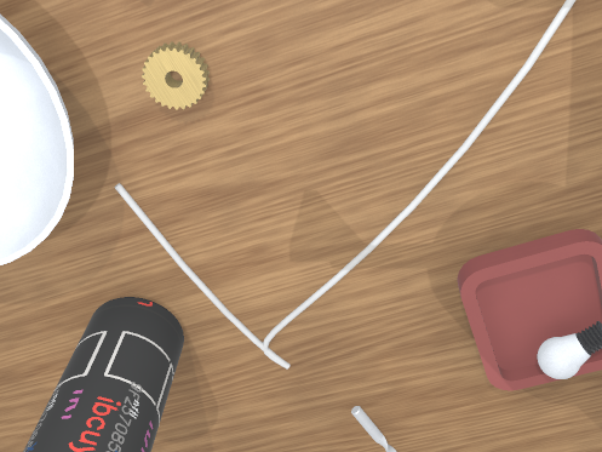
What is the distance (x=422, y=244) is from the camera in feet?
1.112

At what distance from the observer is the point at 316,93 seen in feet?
0.982

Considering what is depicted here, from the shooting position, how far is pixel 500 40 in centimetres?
28.2

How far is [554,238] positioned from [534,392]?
0.369ft

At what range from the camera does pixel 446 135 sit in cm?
30.6

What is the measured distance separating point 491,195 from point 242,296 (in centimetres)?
14.4

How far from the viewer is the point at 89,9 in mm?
285

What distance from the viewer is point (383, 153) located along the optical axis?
1.027 feet

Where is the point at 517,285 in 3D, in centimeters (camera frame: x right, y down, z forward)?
(11.6, 3.2, 34.6)

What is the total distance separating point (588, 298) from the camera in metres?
0.348

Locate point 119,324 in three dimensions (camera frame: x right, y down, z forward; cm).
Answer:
(-9.3, 5.1, 34.2)

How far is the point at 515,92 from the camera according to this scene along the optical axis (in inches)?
11.56

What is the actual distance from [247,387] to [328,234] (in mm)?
120
